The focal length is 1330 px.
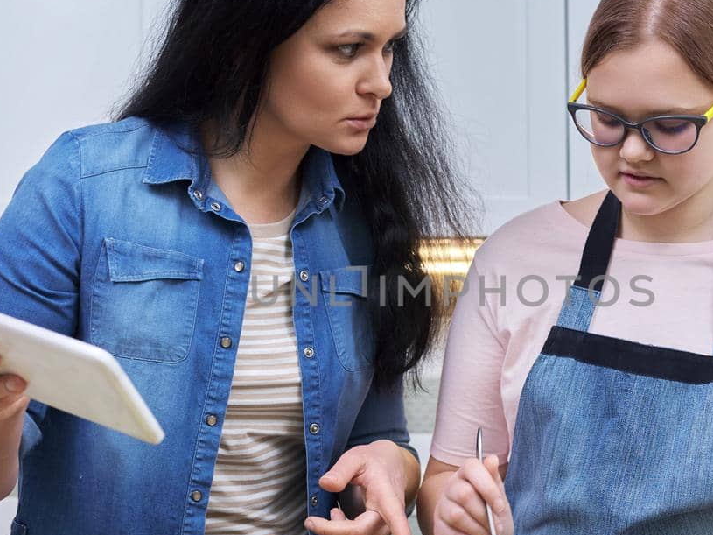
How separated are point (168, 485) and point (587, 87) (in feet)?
1.93

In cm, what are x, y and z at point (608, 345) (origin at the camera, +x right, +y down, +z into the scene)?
(26, 8, 136)

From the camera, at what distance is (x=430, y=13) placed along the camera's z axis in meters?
2.37

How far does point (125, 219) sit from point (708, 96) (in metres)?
0.60

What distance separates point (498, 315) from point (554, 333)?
0.22 ft

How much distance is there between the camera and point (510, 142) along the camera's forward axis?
2.36 m

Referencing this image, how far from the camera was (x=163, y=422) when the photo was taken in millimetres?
1363

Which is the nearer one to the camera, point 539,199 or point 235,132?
point 235,132

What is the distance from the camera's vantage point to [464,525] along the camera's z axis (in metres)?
1.19

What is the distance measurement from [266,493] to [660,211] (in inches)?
20.1

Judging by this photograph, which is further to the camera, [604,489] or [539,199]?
[539,199]

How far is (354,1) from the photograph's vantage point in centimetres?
135

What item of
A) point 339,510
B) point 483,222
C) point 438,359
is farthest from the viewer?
point 438,359

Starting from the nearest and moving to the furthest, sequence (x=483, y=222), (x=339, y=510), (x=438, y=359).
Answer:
1. (x=339, y=510)
2. (x=483, y=222)
3. (x=438, y=359)

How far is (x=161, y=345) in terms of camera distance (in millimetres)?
1376

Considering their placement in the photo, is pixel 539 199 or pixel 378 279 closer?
pixel 378 279

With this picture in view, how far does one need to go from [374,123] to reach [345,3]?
7.6 inches

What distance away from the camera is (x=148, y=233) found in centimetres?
139

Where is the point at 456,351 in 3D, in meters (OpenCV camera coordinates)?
(0.11, 0.09, 1.42)

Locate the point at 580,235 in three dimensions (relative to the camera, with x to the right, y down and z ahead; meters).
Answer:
(0.24, -0.03, 1.44)

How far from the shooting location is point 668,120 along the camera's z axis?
1269mm

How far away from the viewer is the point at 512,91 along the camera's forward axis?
2.37 m

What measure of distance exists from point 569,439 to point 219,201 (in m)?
0.44
